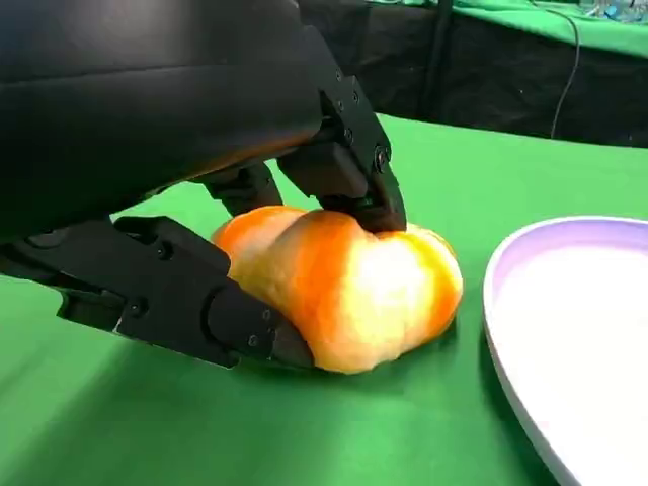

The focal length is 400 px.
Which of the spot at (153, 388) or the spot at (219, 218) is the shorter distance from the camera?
The spot at (153, 388) sits closer.

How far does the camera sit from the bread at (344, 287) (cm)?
12.2cm or so.

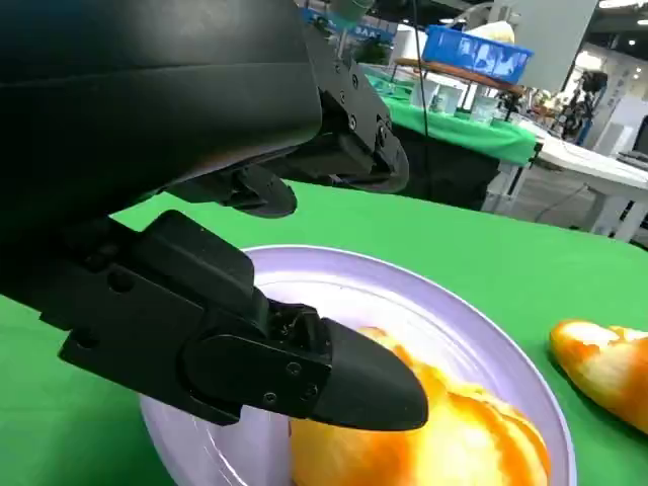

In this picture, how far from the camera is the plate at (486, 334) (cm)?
23.7cm or so.

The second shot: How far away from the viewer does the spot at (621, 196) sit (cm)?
97.9cm.

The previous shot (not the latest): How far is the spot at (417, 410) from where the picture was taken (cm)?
The depth is 13.9cm.

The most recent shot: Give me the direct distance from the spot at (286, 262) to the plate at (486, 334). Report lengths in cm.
Around 13.2cm.

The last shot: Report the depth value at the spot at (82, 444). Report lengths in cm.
14.5cm or so.

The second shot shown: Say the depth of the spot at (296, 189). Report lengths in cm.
The depth is 47.1cm.

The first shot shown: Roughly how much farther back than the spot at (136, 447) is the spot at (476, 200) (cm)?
That's about 16.5cm.

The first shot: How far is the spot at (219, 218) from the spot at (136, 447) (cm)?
Just about 14.9cm.

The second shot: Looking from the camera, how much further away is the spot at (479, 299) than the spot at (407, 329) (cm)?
The spot at (479, 299) sits 7.3cm further back.

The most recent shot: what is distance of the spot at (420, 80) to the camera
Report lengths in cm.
Around 84.8cm.

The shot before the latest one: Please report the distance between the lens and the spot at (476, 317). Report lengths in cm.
The spot at (476, 317) sits about 18.2cm away.

